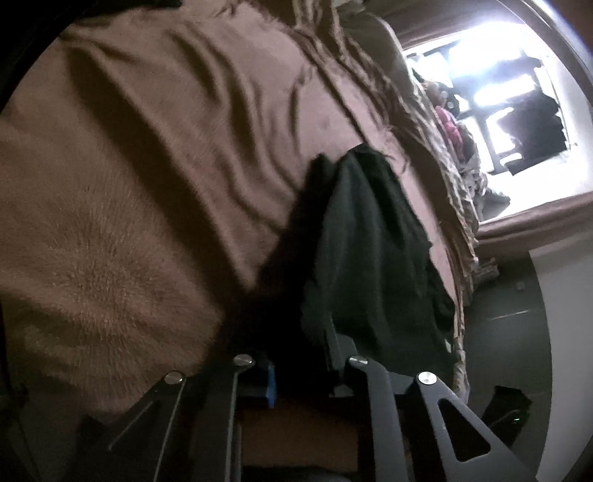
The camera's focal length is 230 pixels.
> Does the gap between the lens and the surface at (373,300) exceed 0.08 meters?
Yes.
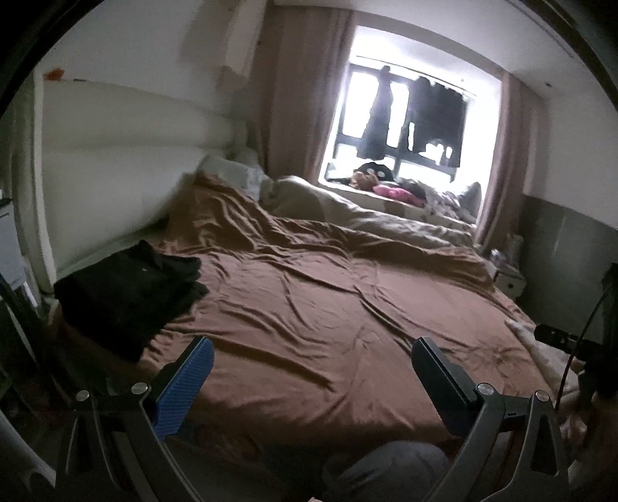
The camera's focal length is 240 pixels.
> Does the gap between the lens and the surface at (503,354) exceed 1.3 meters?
No.
